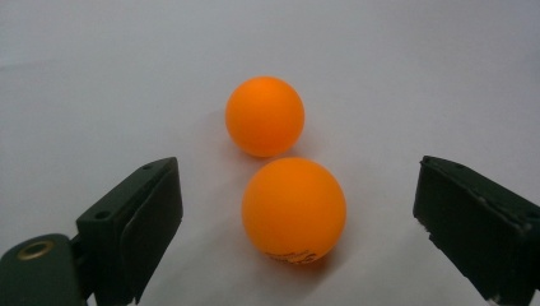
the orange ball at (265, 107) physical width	37 mm
